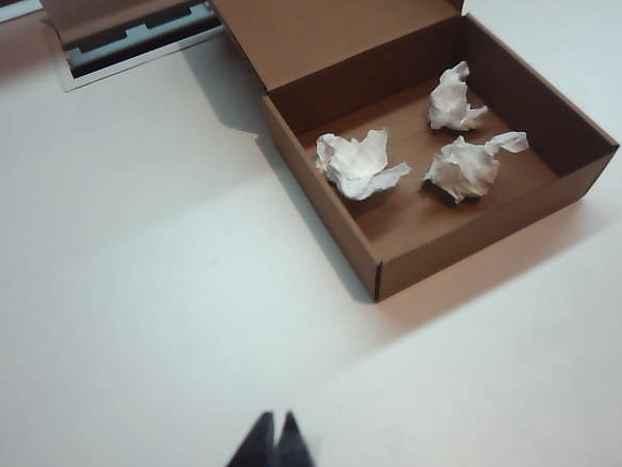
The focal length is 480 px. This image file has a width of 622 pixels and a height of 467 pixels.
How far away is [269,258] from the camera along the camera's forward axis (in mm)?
388

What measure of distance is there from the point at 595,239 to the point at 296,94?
271mm

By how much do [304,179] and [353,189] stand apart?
0.161ft

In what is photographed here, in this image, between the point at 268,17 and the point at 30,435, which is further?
the point at 268,17

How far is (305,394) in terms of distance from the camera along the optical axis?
0.331m

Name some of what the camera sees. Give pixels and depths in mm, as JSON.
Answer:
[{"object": "paper box", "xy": [475, 234], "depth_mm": 344}]

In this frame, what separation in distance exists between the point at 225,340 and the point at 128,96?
28.5 cm

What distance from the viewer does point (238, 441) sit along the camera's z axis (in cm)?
31.9

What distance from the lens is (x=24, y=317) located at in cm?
37.7

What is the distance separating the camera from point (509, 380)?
32.6 cm

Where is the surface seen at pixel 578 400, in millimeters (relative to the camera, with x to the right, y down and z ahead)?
(179, 112, 316)

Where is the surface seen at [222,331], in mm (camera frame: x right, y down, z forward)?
(-66, 73, 360)

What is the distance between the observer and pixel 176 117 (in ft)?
1.559

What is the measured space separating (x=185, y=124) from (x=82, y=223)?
13.2cm

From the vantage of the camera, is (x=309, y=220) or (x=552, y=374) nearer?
(x=552, y=374)

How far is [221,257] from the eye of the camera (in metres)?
0.392

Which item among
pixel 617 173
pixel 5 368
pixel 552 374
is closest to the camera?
pixel 552 374

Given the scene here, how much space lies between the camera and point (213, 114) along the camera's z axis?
474 millimetres
